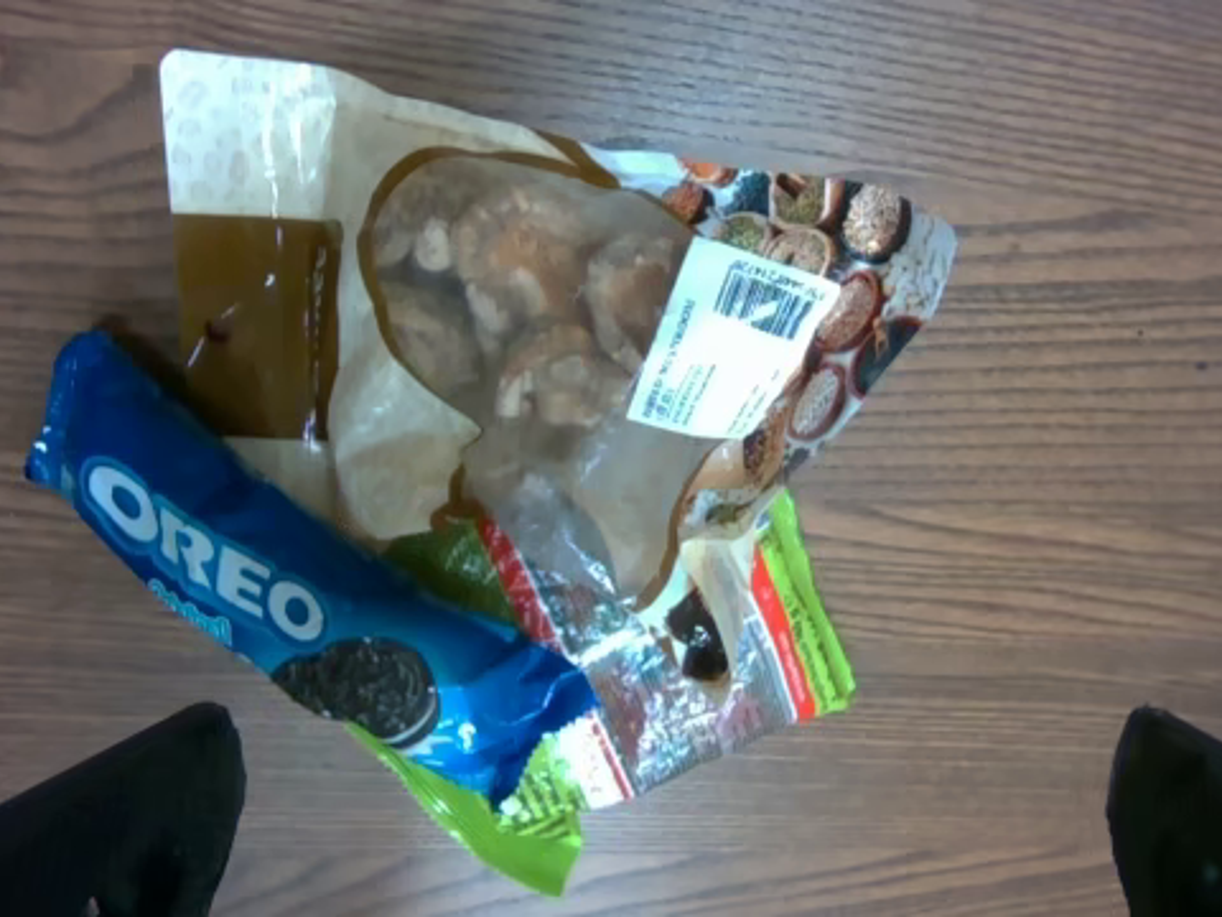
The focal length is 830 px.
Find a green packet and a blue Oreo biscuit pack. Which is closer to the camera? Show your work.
Green packet: at (670, 722), depth ≈ 28.8 cm
Blue Oreo biscuit pack: at (393, 661), depth ≈ 22.8 cm
Compare the depths: 22.8 < 28.8
Answer: blue Oreo biscuit pack
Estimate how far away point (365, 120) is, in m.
0.26
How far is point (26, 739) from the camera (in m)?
0.30
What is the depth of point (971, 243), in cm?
29.4
